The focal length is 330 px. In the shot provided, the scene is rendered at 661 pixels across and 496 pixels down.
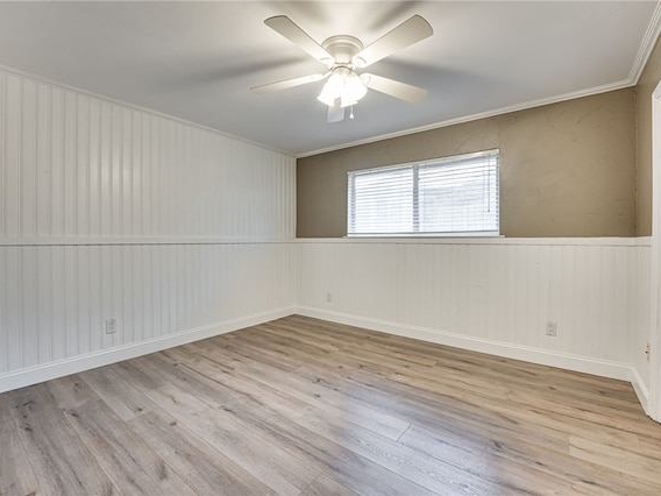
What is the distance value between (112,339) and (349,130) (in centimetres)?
319

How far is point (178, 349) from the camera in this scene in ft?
10.6

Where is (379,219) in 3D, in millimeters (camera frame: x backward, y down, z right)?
(-4066, -355, 606)

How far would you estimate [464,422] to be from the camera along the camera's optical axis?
2023 mm

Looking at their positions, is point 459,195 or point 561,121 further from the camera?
point 459,195

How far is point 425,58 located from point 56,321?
135 inches

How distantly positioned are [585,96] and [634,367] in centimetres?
219

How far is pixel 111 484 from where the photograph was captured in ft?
4.82

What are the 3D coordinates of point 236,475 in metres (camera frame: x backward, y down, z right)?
(-1.55, 1.08, -0.45)

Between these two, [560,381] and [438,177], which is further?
[438,177]

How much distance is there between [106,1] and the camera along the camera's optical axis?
1.67 metres

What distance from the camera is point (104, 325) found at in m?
2.84

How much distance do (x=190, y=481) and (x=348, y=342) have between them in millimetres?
2189

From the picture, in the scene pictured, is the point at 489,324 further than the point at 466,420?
Yes

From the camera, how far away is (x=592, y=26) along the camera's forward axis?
6.29 ft

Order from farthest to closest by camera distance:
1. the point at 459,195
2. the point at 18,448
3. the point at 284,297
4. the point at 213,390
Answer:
1. the point at 284,297
2. the point at 459,195
3. the point at 213,390
4. the point at 18,448

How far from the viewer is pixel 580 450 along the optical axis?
1779 mm

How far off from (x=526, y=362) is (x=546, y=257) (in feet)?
3.13

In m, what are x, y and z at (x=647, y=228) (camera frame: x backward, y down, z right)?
(-2.26, -0.13, 2.13)

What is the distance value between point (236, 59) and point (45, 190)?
183cm

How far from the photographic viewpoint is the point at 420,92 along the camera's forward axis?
2.12 meters

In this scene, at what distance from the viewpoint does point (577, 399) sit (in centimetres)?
232

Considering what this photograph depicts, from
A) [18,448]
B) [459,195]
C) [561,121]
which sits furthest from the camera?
[459,195]
